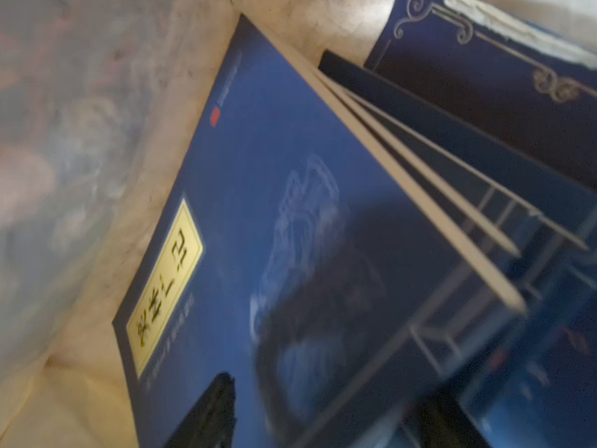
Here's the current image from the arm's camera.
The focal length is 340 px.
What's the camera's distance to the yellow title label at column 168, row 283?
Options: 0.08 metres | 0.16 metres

0.16 metres

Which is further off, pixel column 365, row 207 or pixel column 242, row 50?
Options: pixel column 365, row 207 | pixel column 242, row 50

pixel column 242, row 50

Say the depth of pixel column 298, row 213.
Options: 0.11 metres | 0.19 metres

0.11 metres

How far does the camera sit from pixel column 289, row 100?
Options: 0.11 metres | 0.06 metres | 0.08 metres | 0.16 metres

0.11 metres

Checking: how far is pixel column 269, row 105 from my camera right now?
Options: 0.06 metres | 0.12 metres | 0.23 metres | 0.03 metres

0.12 metres

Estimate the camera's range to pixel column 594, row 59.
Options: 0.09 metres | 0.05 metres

0.09 metres

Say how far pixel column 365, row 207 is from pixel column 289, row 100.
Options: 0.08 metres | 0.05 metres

0.05 metres

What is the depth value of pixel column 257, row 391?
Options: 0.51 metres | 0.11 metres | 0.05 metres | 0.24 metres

0.11 metres

